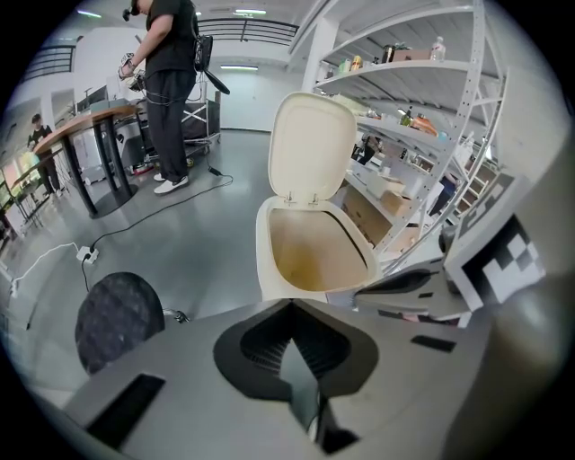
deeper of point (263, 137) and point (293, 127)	point (263, 137)
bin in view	yes
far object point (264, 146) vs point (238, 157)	point (264, 146)
